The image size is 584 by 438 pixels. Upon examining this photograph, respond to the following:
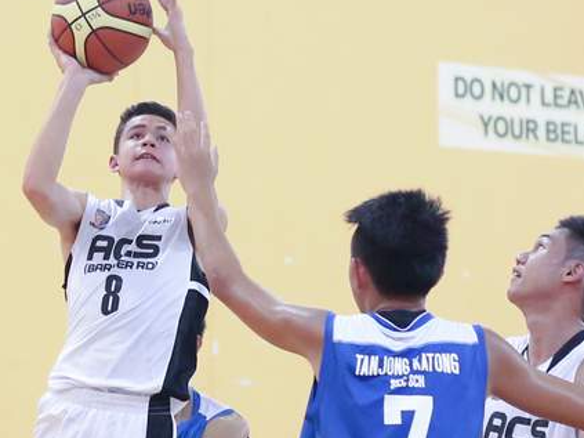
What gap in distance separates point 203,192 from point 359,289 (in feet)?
1.46

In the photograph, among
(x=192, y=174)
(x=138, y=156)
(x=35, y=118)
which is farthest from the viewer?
(x=35, y=118)

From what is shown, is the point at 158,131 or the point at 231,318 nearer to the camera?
the point at 158,131

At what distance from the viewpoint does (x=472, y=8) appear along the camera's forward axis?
579 inches

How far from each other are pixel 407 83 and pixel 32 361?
2.69 m

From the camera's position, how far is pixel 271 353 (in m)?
13.4

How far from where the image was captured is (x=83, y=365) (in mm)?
8682

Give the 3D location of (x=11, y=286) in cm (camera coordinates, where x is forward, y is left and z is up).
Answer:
(1259, 115, -28)

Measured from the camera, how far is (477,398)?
20.4 feet

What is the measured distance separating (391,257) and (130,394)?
2.40 m

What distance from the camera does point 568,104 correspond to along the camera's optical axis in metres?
15.1

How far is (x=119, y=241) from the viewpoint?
8950 millimetres

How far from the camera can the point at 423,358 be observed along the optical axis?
243 inches

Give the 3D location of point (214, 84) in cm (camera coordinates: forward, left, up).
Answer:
(1349, 34, 59)

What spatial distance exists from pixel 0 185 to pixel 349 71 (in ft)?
7.09

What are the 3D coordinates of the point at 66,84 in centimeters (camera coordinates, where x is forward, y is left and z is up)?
(863, 63, 38)

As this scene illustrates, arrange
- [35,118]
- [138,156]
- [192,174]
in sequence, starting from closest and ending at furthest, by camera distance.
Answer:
[192,174], [138,156], [35,118]

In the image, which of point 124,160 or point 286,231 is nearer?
point 124,160

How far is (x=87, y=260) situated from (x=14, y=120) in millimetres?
3889

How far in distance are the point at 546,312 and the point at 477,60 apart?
21.1 feet

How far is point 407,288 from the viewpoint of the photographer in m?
6.36

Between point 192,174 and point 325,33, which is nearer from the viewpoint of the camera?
point 192,174

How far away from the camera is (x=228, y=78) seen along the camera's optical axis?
1355 cm
